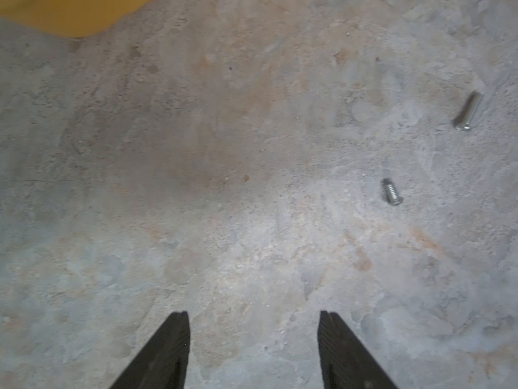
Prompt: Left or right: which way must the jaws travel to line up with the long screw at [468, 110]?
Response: right

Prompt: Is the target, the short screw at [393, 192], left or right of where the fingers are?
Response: right

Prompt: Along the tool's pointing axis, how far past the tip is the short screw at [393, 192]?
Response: ~0.073 m

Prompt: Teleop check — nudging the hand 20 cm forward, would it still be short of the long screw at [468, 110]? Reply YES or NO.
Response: NO

